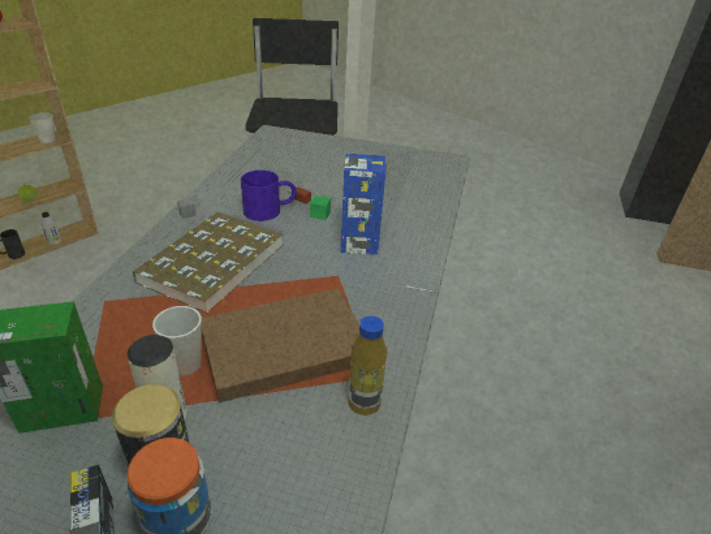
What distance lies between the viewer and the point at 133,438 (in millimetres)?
569

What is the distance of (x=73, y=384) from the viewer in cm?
65.6

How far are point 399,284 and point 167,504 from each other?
0.562m

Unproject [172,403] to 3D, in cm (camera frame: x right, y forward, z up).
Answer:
(-20.8, 60.2, -15.5)

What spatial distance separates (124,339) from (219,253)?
23.4 cm

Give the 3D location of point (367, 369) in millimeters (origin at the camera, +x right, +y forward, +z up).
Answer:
(16, 684, -130)

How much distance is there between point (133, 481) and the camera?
52.8cm

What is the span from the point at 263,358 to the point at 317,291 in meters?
0.209

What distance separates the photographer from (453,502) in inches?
61.27

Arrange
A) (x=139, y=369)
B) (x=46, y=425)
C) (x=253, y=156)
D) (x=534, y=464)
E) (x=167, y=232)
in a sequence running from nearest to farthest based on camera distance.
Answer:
1. (x=139, y=369)
2. (x=46, y=425)
3. (x=167, y=232)
4. (x=253, y=156)
5. (x=534, y=464)

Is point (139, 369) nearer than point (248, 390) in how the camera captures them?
Yes

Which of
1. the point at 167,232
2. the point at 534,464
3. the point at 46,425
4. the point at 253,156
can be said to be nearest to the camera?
the point at 46,425

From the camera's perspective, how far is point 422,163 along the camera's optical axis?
1.388 m

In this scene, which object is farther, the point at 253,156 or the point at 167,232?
the point at 253,156

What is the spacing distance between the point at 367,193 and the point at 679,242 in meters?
2.143

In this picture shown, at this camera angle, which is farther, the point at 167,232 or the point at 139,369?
the point at 167,232

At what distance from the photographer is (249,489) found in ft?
2.104

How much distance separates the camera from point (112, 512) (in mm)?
602

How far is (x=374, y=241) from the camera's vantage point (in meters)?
1.030

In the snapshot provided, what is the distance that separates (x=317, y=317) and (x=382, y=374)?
187mm

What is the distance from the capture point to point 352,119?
2588 millimetres

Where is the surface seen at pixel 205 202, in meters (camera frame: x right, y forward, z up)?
(-0.333, 1.175, 0.143)

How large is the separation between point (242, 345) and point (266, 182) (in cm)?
47.2
